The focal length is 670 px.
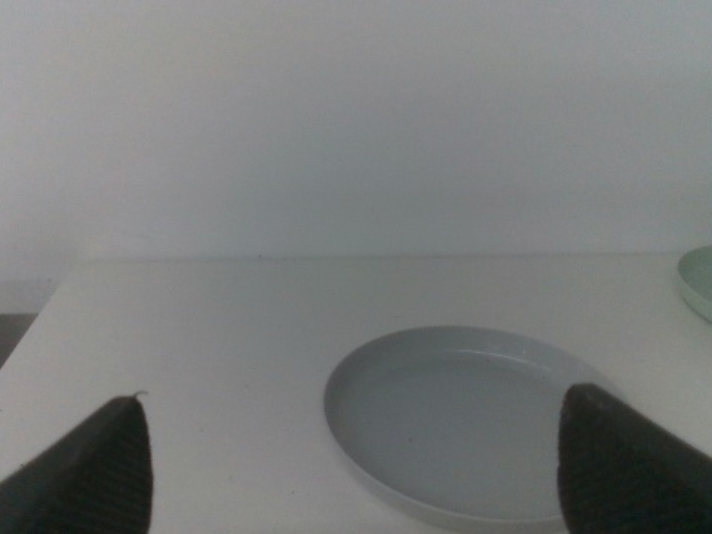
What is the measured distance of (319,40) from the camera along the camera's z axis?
0.56 m

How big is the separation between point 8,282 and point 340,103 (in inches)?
14.02

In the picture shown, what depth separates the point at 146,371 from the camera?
1.510ft

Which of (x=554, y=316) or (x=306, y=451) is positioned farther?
(x=554, y=316)

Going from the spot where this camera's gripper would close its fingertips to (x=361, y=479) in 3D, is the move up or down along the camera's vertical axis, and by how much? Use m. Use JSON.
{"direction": "down", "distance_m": 0.083}

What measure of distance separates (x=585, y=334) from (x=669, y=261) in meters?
0.18

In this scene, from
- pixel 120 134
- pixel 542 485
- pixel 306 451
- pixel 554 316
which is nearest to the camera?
pixel 542 485

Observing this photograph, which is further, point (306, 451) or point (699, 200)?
point (699, 200)

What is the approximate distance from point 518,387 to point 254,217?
0.29 metres

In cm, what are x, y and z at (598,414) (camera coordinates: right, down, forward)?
(3.7, 2.3, 10.3)

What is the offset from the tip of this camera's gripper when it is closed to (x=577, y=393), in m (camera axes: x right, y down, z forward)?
(0.036, -0.008, -0.006)

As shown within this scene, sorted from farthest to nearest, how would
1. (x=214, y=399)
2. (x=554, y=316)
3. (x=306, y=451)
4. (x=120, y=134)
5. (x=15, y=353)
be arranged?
1. (x=120, y=134)
2. (x=554, y=316)
3. (x=15, y=353)
4. (x=214, y=399)
5. (x=306, y=451)

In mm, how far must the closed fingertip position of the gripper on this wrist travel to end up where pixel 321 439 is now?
288

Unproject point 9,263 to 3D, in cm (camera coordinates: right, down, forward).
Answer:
(-32.3, -0.3, 62.3)

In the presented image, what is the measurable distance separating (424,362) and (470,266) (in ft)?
0.59

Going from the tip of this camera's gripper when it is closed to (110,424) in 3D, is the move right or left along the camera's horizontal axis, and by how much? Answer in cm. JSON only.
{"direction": "left", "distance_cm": 3.8}

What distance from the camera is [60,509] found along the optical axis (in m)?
0.08

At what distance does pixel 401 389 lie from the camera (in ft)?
1.44

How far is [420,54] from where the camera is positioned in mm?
565

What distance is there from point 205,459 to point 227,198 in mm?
288

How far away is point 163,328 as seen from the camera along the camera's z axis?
51.5 centimetres

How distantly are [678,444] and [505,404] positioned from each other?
0.34 metres

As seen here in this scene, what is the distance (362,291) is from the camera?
1.888 feet

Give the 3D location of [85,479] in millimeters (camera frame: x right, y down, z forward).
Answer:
(-36, 29, 90)

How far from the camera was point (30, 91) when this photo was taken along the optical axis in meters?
0.56

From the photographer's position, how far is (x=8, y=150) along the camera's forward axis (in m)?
0.58

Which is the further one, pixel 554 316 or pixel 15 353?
pixel 554 316
